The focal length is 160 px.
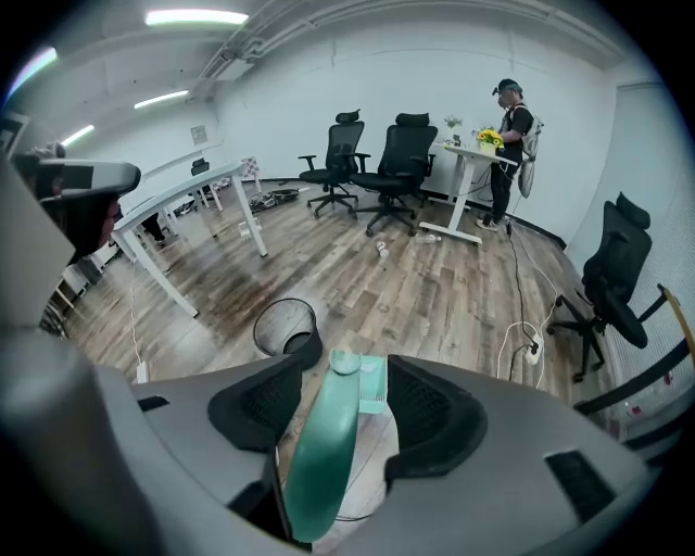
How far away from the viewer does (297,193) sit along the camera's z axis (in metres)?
2.36

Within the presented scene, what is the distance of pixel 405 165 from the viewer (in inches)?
51.62

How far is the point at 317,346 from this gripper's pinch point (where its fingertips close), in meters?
0.59

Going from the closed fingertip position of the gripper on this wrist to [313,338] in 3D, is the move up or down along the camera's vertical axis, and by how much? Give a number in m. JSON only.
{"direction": "down", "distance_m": 0.169}

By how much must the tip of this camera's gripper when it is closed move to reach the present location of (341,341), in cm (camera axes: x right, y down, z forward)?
(-1.1, 26.6, 65.3)

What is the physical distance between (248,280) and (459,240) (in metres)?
1.82

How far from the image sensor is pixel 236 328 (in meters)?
0.82

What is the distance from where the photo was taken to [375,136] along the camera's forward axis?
1.99 m

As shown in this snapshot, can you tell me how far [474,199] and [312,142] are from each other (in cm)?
287.8

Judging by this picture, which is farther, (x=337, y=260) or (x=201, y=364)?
(x=337, y=260)

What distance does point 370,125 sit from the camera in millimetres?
1907

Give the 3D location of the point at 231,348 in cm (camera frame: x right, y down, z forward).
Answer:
(-60.6, 38.8, 73.5)

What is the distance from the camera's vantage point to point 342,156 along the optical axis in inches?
53.95

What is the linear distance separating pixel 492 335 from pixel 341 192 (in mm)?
2427

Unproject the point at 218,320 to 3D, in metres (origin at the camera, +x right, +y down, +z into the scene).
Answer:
(-0.788, 0.284, 0.859)

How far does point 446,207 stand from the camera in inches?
73.24

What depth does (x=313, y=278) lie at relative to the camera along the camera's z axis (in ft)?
3.53

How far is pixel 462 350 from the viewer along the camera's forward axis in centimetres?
66.3

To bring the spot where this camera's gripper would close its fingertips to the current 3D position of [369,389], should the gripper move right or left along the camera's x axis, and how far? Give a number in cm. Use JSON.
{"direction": "right", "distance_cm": 10.8}

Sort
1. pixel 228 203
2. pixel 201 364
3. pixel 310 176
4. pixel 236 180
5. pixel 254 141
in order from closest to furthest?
pixel 201 364
pixel 236 180
pixel 310 176
pixel 228 203
pixel 254 141

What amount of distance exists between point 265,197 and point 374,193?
1591mm

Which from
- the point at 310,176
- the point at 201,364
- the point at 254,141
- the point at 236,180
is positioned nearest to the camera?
the point at 201,364

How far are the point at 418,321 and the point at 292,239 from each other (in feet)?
4.05

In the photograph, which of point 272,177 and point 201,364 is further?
point 272,177

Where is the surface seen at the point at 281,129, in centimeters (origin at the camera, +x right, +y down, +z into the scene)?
(-129.5, -297.5, 257.6)

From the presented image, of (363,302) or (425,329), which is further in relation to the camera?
(363,302)

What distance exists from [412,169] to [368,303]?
4.193ft
